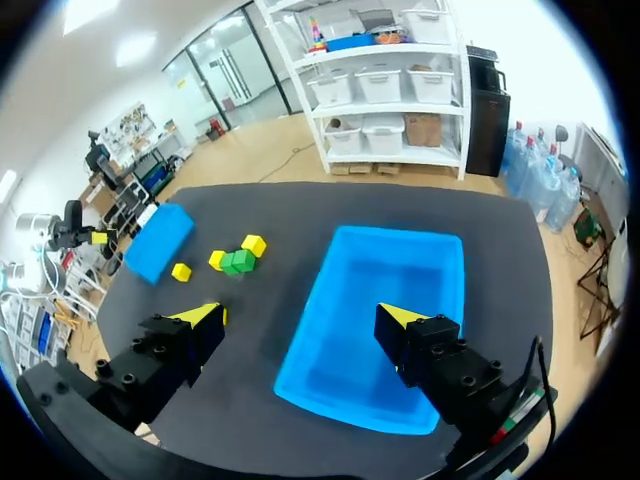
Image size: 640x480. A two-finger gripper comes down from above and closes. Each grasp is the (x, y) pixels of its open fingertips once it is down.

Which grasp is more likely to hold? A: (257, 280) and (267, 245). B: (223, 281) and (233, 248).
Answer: B

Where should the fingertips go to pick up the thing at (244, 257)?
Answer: [[225, 282], [235, 248]]

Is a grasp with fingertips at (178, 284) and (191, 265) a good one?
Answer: Yes

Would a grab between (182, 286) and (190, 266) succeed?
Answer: Yes

